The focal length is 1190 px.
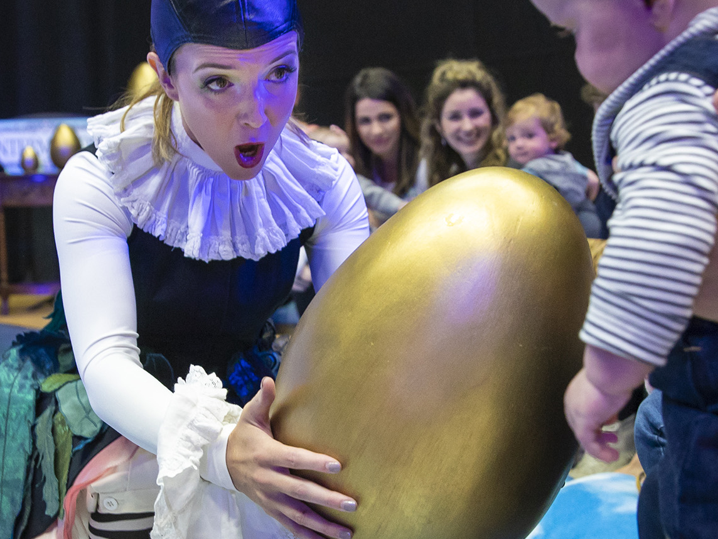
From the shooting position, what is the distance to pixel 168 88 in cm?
169

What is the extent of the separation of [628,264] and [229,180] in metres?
0.94

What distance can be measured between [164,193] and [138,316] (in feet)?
0.62

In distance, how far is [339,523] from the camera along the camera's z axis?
120 centimetres

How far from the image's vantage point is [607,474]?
104 inches

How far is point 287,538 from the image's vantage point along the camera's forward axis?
1456 millimetres

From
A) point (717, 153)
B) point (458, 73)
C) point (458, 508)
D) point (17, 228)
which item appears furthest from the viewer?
point (17, 228)

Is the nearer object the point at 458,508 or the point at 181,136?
the point at 458,508

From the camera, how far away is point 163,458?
4.56ft

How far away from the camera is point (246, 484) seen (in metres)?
1.27

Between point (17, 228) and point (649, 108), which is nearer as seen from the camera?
point (649, 108)

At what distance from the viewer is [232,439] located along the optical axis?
4.31 ft

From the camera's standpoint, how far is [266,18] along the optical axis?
1.54m

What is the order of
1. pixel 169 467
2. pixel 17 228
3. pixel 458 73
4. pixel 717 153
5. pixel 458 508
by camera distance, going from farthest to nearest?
1. pixel 17 228
2. pixel 458 73
3. pixel 169 467
4. pixel 458 508
5. pixel 717 153

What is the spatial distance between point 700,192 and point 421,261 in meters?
0.36

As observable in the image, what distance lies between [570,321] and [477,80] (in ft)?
11.2

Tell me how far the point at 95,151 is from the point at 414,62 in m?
4.91

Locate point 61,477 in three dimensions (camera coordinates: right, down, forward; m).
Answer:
(-0.42, 0.29, 1.66)

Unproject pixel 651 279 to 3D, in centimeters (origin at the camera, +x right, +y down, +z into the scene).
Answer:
(20, 1, 85)

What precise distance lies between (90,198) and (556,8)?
780 mm

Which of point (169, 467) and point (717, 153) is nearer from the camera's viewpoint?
point (717, 153)

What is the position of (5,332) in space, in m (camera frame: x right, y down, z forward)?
(-1.87, 0.33, 6.21)

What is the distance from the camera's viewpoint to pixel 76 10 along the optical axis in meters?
8.14
